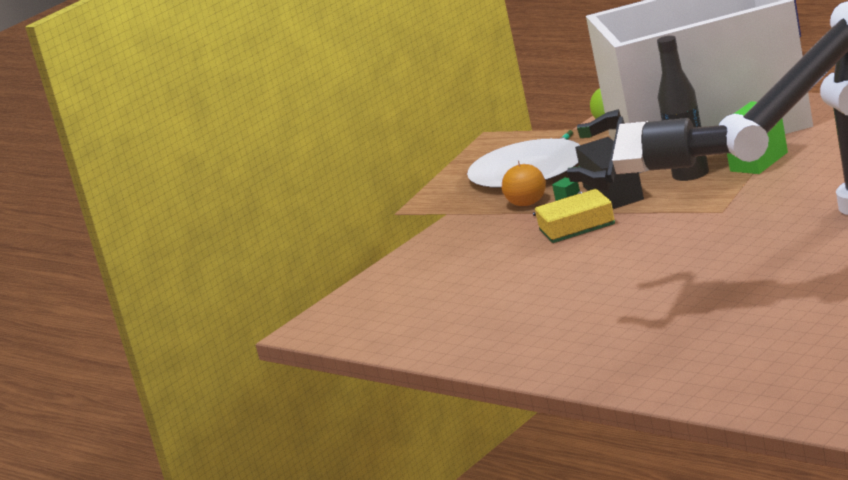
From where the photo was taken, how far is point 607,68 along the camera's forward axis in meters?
3.362

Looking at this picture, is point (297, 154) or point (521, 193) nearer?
point (521, 193)

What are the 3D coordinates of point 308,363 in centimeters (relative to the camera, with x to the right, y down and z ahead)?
(-16.9, 18.1, 298.3)

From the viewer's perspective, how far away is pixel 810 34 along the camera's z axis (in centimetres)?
578.8

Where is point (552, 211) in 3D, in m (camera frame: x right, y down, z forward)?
(0.199, -0.044, 3.159)

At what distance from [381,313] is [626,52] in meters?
0.601

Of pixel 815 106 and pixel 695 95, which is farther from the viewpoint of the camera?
pixel 815 106

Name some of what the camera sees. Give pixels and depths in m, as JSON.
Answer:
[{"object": "cube", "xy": [565, 189], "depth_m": 3.265}, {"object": "sponge", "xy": [574, 216], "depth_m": 3.136}]

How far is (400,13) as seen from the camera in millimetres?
3650

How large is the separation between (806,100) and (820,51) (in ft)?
1.595

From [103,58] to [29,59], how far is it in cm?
437.7

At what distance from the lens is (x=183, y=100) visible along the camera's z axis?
3.277 m

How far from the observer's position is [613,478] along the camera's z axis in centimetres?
376.7

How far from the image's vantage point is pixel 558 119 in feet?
18.373

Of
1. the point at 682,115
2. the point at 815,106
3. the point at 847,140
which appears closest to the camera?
the point at 847,140

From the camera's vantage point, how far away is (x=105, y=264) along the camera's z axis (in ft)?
10.457

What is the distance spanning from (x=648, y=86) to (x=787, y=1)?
26.0 cm

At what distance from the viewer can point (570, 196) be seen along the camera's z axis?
327.5 cm
